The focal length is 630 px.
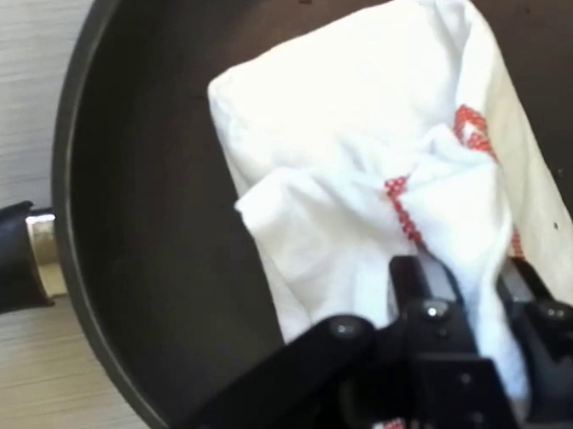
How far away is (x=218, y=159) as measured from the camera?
0.277 metres

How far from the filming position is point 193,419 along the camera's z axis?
98 millimetres

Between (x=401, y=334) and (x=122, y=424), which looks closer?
(x=401, y=334)

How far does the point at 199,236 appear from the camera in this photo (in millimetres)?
283

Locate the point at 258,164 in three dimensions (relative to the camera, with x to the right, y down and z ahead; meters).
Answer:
(-0.008, -0.015, 0.188)

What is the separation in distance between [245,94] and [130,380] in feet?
0.401

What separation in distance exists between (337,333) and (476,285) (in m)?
0.041

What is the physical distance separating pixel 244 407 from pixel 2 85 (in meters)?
0.227

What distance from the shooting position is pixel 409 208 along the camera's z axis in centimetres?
15.7

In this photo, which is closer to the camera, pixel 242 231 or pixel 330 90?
pixel 330 90

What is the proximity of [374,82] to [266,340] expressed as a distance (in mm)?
156

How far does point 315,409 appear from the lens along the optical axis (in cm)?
10.5

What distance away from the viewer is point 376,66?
0.184 meters

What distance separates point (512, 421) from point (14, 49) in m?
0.255

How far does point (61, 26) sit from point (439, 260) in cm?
19.6

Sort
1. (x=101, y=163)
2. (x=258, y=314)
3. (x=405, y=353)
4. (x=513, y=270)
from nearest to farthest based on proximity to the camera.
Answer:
1. (x=405, y=353)
2. (x=513, y=270)
3. (x=101, y=163)
4. (x=258, y=314)

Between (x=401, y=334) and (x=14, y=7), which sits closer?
(x=401, y=334)

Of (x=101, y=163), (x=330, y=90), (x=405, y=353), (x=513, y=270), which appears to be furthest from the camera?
(x=101, y=163)

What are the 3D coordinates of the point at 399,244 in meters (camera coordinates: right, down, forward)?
(0.030, 0.008, 0.165)

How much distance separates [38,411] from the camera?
1.069 ft

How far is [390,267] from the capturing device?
0.156m

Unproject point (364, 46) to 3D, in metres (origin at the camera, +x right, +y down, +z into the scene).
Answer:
(0.023, -0.050, 0.184)

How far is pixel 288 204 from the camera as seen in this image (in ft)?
0.595
